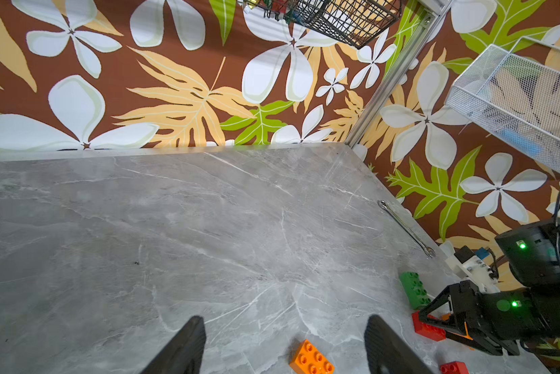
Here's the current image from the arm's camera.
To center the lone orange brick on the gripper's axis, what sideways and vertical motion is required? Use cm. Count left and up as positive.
[-3.6, -21.2]
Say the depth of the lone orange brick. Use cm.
28.3
